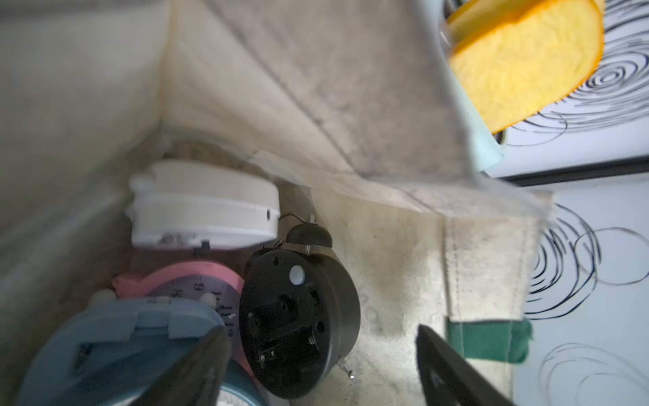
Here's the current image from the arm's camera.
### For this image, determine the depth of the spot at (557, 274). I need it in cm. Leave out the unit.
57.8

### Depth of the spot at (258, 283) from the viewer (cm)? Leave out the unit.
14.2

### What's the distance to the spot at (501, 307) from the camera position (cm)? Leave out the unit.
9.7

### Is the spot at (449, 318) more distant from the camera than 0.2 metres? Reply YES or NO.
NO

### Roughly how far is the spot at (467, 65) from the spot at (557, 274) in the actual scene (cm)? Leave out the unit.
67.4

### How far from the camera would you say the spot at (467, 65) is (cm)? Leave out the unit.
19.2

